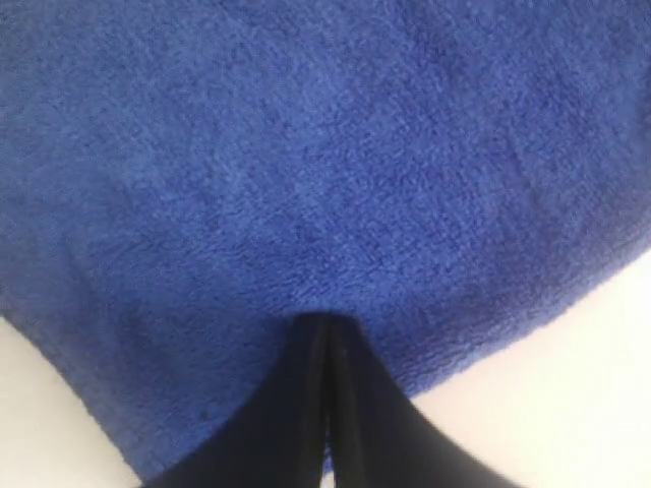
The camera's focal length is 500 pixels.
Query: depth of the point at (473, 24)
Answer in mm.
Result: ~106 millimetres.
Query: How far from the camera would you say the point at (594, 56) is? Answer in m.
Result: ~0.105 metres.
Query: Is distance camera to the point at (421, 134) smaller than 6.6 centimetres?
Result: No.
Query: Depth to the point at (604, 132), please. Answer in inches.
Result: ~4.2 inches.
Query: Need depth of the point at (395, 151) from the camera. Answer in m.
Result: ~0.110 metres.
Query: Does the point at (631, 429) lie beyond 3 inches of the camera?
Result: Yes.
